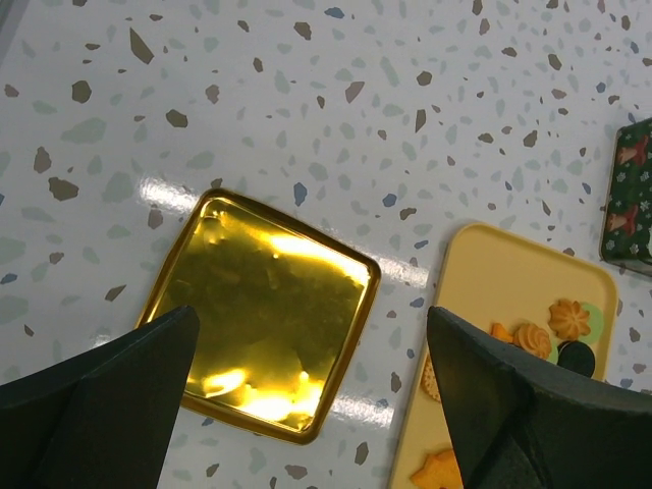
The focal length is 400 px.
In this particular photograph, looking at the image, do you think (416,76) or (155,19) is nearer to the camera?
(155,19)

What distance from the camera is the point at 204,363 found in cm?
33.1

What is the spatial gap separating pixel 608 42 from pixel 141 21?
1.715 feet

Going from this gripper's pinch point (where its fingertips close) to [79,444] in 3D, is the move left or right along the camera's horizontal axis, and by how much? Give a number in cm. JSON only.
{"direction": "left", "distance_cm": 4.2}

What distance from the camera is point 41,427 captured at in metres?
0.067

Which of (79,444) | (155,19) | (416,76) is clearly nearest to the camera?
(79,444)

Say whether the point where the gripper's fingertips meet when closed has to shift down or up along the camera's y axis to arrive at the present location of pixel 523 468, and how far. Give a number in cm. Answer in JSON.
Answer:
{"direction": "down", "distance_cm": 1.9}

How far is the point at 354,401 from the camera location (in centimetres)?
36.4

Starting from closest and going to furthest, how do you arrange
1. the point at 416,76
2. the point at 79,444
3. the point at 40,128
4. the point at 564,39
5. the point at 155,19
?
the point at 79,444
the point at 40,128
the point at 155,19
the point at 416,76
the point at 564,39

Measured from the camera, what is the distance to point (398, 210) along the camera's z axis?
38.9 centimetres

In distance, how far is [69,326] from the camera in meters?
0.307

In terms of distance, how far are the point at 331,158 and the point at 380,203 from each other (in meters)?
0.063

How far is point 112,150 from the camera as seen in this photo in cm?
32.4

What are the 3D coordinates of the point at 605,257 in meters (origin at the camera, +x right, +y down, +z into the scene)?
(0.310, 0.011, 0.446)

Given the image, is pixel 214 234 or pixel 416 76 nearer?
pixel 214 234

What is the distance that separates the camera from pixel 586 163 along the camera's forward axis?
1.498 ft

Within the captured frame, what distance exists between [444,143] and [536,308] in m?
0.201

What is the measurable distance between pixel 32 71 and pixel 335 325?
324 millimetres

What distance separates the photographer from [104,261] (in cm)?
31.7

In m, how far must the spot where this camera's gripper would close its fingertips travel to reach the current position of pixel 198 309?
0.213

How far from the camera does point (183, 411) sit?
32.5 cm

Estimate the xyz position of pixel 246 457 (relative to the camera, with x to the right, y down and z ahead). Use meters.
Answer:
(-0.074, 0.179, 0.336)

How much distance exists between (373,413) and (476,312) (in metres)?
0.144

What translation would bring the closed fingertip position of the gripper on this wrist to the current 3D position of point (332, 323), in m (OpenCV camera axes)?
(0.008, 0.044, 0.213)

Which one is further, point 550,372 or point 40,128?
point 40,128

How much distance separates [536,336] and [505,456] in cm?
35.6

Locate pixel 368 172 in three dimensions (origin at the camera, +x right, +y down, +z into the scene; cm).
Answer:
(3.4, -7.2, 38.3)
